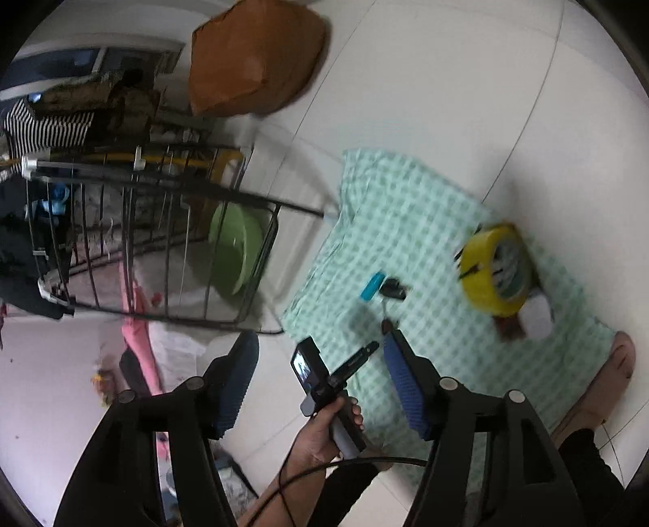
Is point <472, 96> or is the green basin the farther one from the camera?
The green basin
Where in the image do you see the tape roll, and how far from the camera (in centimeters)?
<497, 270>, 28 centimeters
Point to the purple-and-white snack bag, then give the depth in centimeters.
I can't tell, because I don't see any purple-and-white snack bag.
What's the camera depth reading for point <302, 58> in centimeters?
About 56 centimeters
